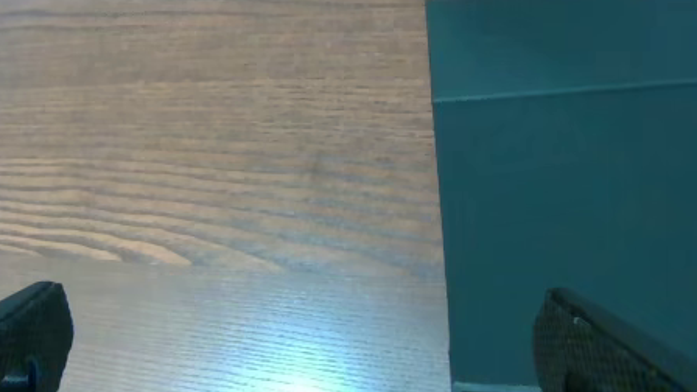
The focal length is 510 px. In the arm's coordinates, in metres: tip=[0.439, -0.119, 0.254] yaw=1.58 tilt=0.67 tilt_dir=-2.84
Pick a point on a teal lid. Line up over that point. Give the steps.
Teal lid: at (605, 164)
Going straight down, the gripper lands at: (383, 250)
Offset right in the picture ≈ 0.133 m
Offset up in the picture ≈ 0.053 m
Picture right, in the arm's axes = (cos(yaw), sin(yaw)) = (cos(1.58), sin(1.58)) = (-0.009, 1.000)
Picture up, in the arm's axes = (-sin(yaw), cos(yaw)) = (-1.000, -0.009)
Move = offset right · picture right + offset up · picture up = 0.133 · (-0.009, 1.000) + 0.053 · (-1.000, -0.009) = (-0.054, 0.133) m
Goal = tip + move = (0.439, -0.119) + (-0.054, 0.133) = (0.385, 0.014) m
Length of the move = √((-0.054)² + 0.133²) = 0.144 m
Lined up before moving (within 0.02 m)? 0.144 ≥ 0.02, so no
